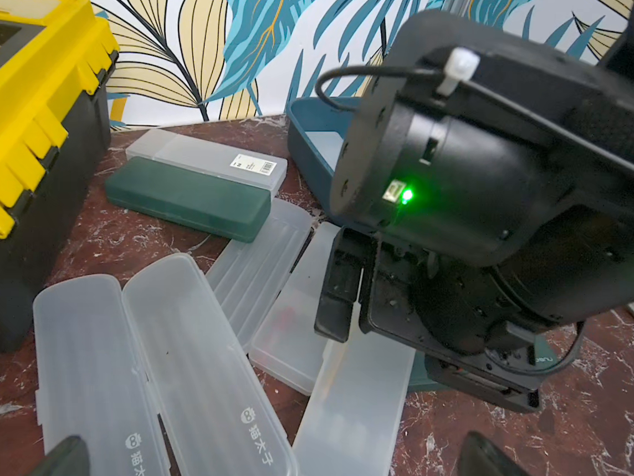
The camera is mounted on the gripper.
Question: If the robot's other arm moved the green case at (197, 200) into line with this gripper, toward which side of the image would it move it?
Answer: right

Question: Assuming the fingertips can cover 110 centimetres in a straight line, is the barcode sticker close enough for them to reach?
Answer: yes

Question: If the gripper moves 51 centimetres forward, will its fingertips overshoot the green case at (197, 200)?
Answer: yes

